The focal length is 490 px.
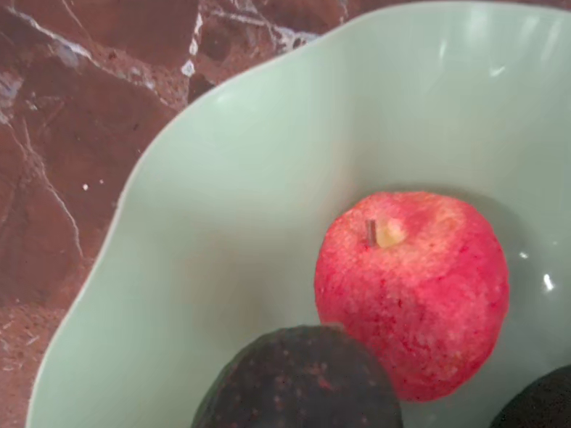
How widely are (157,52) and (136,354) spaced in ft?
0.426

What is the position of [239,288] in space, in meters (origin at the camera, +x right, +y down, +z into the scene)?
(-0.015, 0.022, 0.152)

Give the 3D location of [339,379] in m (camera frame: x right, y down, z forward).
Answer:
(0.010, 0.028, 0.088)

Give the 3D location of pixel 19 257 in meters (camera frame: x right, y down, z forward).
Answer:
(-0.101, 0.016, 0.180)

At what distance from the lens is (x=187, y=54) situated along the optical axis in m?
0.209

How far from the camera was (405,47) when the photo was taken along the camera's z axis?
0.473ft

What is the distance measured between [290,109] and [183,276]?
5.2 cm

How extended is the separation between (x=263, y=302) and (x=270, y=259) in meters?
0.014

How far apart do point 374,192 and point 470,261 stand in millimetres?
40

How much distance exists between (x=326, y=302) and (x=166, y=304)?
47mm

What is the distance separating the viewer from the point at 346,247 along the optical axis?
0.145m

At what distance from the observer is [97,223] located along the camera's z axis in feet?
0.609

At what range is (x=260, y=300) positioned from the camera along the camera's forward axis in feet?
0.525

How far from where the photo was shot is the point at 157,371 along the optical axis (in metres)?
0.130

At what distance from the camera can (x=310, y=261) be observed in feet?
0.551

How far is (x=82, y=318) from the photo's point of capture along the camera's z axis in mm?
114

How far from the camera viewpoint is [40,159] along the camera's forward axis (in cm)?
19.2

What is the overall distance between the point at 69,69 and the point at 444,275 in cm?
16.6

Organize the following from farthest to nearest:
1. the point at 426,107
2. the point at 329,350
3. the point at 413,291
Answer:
the point at 426,107 > the point at 413,291 > the point at 329,350

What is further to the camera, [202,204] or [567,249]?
[567,249]

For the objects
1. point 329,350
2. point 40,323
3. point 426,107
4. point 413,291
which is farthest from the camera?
point 40,323

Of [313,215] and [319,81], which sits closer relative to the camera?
[319,81]

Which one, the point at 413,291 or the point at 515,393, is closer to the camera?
the point at 413,291
